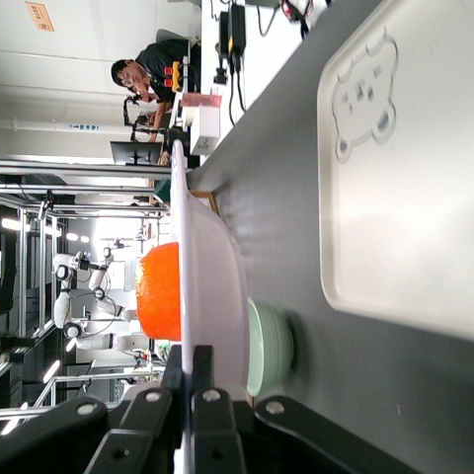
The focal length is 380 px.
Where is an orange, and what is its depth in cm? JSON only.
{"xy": [159, 267], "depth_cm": 22.9}
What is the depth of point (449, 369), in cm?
26.3
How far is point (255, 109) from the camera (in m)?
0.740
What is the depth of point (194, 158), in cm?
141.6
